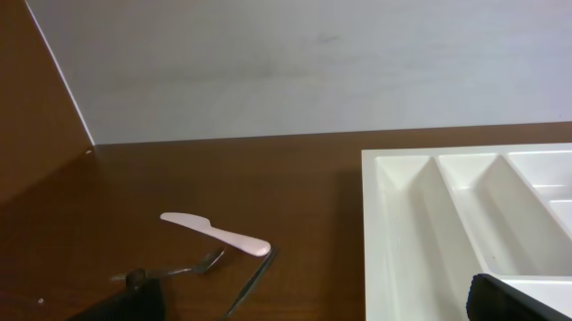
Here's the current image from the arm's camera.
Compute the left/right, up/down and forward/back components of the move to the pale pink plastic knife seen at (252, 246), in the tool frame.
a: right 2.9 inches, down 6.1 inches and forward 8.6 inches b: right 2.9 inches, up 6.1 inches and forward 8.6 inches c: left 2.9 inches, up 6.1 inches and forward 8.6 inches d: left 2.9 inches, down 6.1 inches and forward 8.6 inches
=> d
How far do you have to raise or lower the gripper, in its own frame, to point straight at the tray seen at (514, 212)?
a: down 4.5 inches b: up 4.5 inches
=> a
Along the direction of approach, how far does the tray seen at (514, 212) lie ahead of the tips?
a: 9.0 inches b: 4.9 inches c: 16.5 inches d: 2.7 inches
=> a
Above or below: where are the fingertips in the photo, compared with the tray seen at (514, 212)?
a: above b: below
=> b
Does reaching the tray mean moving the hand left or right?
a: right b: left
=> a
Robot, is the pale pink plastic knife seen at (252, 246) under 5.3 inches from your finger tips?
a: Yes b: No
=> b
